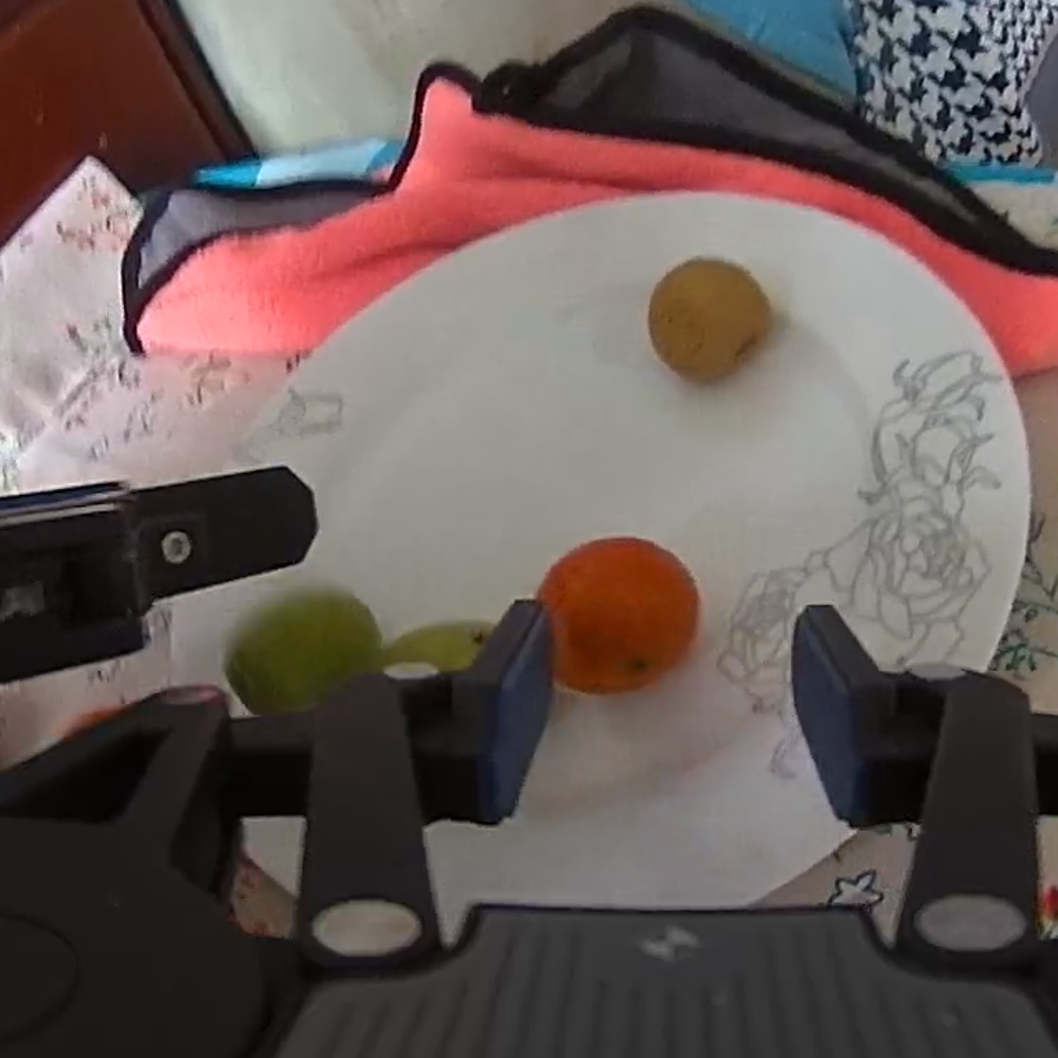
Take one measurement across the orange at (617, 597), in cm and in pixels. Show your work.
Actual size ~ 2.2 cm
Endpoints: (605, 539), (637, 687)
Apparent size = sqrt((637 - 605)**2 + (687 - 539)**2) = 151 px
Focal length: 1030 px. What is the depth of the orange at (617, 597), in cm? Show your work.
Distance from the camera = focal length * actual size / apparent size = 1030 * 2.2 / 151 = 15.0 cm
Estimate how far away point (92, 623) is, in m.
0.118
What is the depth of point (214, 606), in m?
0.234
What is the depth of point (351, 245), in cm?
31.2
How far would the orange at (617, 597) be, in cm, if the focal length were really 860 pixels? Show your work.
Distance from the camera = focal length * actual size / apparent size = 860 * 2.2 / 151 = 12.5 cm
